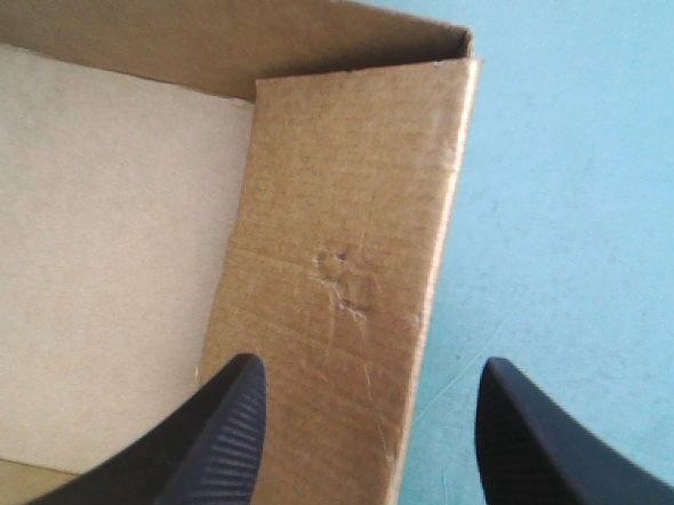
> How far laterally do the gripper fingers have to travel to be aligned with the small dent at 344,281 in centimetres?
Should be 0.8 cm left.
> What's the approach-axis offset to the small dent at 344,281 from the fingertips in centimetres?
6.2 cm from the fingertips.
